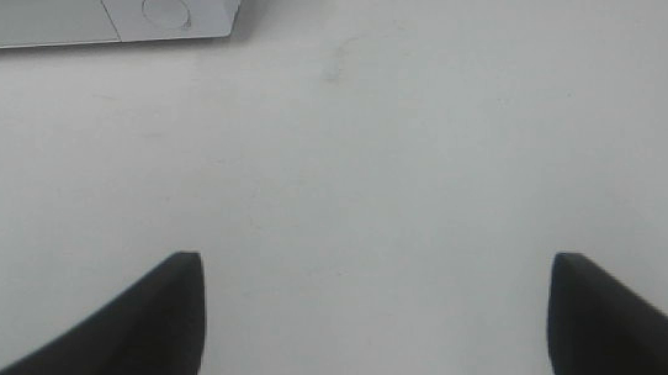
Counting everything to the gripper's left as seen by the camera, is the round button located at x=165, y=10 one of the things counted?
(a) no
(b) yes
b

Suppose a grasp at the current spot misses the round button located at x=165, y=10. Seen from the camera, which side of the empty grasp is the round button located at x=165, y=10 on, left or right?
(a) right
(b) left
b

